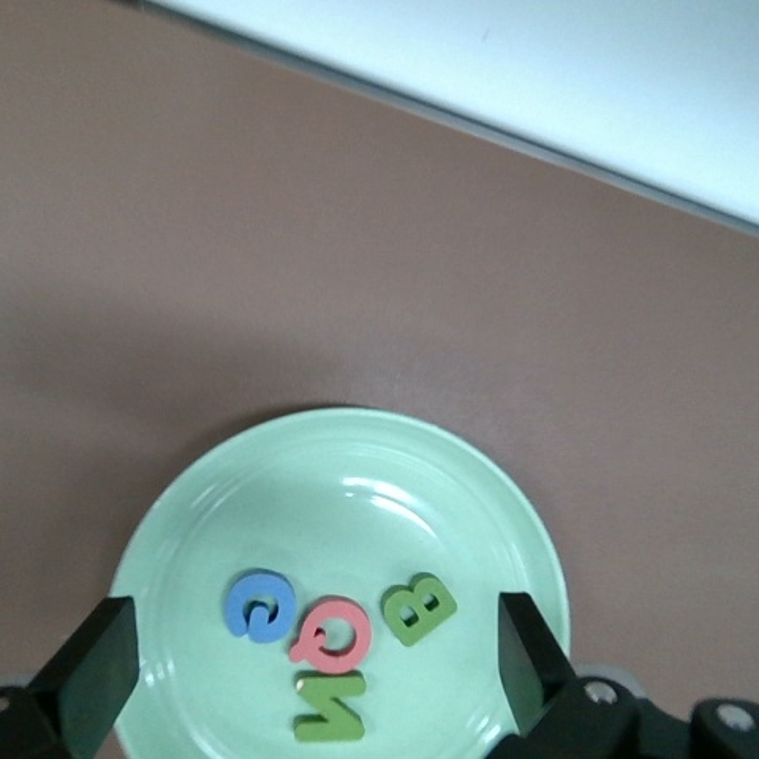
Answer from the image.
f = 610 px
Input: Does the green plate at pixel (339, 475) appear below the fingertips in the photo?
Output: no
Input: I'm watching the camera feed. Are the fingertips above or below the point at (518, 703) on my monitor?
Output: above
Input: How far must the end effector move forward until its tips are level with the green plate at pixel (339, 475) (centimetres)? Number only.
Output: 10.9
